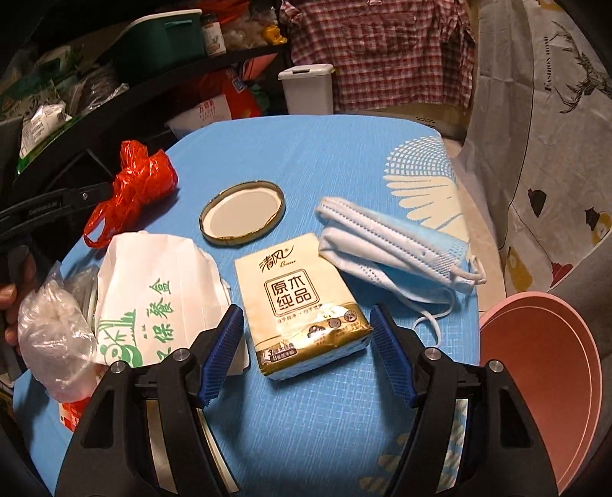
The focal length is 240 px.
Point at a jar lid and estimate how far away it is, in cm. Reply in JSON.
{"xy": [243, 216], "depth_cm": 19.4}
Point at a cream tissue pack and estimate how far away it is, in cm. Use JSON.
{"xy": [298, 302], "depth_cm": 11.0}
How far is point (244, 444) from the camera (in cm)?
8.8
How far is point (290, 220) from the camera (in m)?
0.188
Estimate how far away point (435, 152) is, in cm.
24.0
